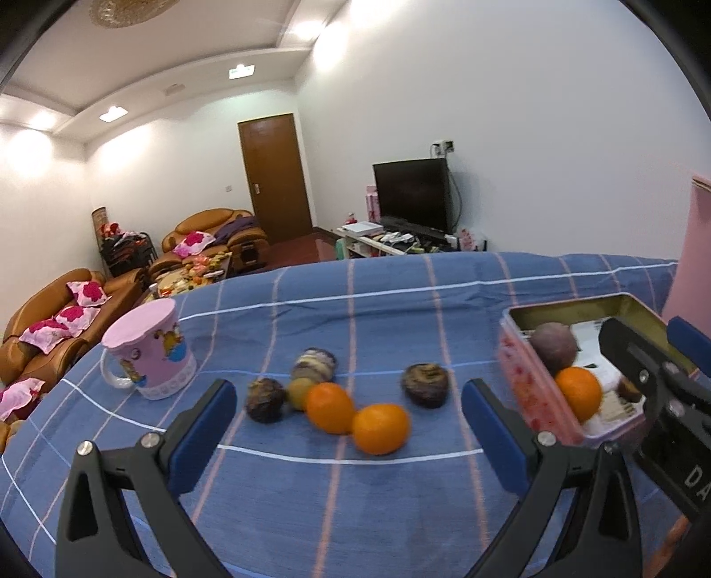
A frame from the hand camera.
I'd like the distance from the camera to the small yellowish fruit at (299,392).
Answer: The depth is 20.3 centimeters.
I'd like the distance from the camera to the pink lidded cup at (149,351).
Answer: The depth is 21.5 centimeters.
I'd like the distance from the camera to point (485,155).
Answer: The depth is 114.8 centimeters.
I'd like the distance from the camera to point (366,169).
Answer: The depth is 233.6 centimeters.
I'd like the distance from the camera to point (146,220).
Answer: The depth is 314.2 centimeters.
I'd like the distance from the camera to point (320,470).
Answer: The depth is 15.9 centimeters.
